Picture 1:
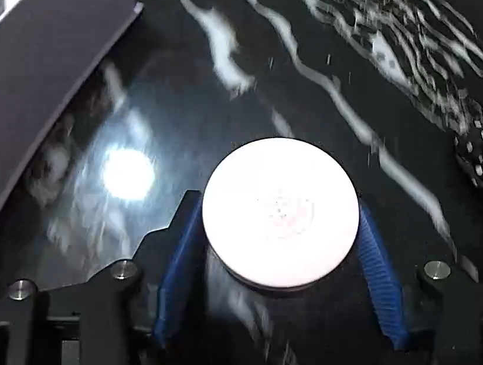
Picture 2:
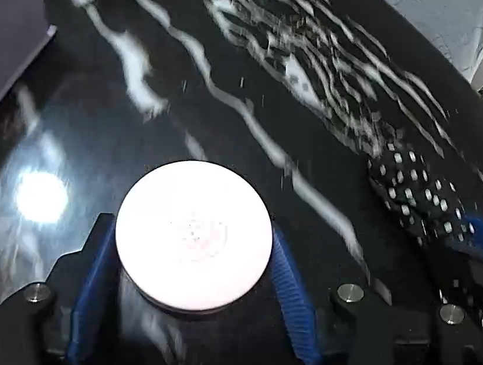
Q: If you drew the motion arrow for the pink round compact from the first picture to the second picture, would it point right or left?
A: left
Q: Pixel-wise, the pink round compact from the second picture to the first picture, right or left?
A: right
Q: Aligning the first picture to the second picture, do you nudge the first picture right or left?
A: left
